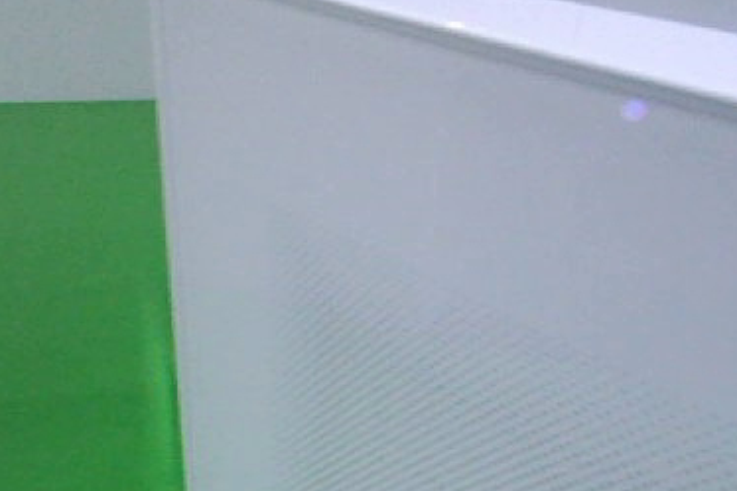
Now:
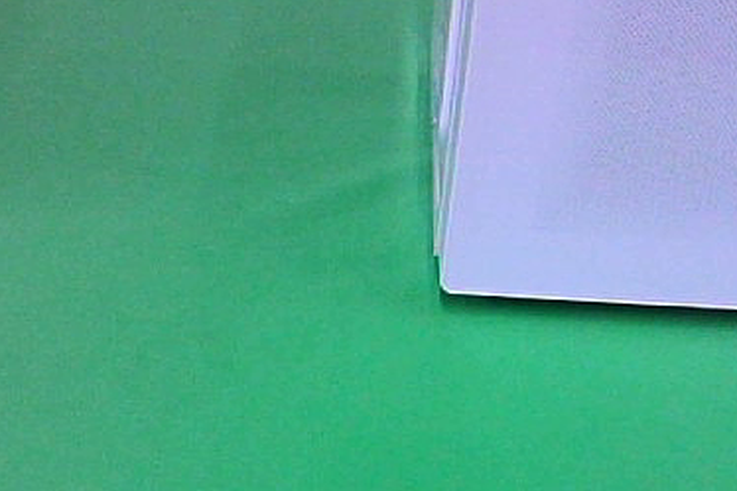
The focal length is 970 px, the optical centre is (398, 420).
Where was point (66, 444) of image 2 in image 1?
out of view
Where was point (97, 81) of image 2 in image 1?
out of view
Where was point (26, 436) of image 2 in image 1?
out of view
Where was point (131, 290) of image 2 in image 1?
out of view
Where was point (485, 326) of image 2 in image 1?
out of view
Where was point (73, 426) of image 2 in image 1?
out of view
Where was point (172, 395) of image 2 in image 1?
out of view
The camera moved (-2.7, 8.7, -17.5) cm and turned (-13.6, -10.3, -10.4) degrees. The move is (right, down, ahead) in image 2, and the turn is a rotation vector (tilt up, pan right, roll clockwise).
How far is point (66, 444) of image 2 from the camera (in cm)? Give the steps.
Same point in image 1: out of view, so can't triangulate
Depth ≈ 46.9 cm
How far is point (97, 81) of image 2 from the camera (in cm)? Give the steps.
Same point in image 1: out of view, so can't triangulate
Depth ≈ 68.4 cm
